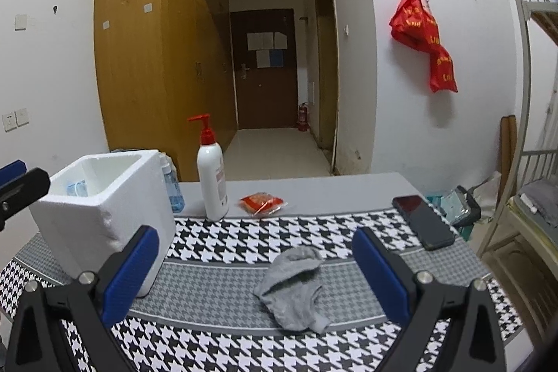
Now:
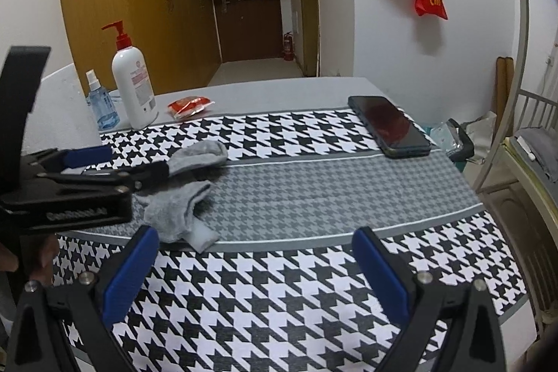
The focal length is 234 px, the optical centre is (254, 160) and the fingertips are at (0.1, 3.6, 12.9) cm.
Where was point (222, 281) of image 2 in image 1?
[340, 350]
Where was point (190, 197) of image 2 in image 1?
[310, 296]
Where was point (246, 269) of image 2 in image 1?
[353, 339]
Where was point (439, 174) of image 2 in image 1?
[461, 257]
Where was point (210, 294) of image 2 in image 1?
[334, 359]
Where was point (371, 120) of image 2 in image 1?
[412, 219]
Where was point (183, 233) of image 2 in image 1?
[311, 323]
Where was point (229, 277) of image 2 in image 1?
[344, 346]
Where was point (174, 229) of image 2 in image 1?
[301, 320]
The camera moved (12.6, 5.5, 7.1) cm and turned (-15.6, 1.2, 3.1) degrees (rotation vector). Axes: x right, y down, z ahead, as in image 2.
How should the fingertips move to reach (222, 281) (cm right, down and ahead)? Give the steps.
Same point in image 1: (340, 350)
Lens distortion: too large to triangulate
Depth ≈ 16.3 cm
Right of the camera ≈ -2.5 cm
Down from the camera ≈ 9.4 cm
From the fingertips = (right, down, depth) - fingertips = (-2.5, 9.4, 16.3) - (0.1, 3.6, 12.9) = (-2.6, 5.8, 3.4) cm
Between the fingers? no
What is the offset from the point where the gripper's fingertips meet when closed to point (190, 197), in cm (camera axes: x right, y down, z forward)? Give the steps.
Same point in image 1: (310, 296)
Lens distortion: too large to triangulate
Depth ≈ 20.4 cm
Right of the camera ≈ -5.8 cm
Down from the camera ≈ 3.3 cm
From the fingertips = (right, down, depth) - fingertips = (-5.8, 3.3, 20.4) - (0.1, 3.6, 12.9) = (-5.9, -0.3, 7.5) cm
Between the fingers? no
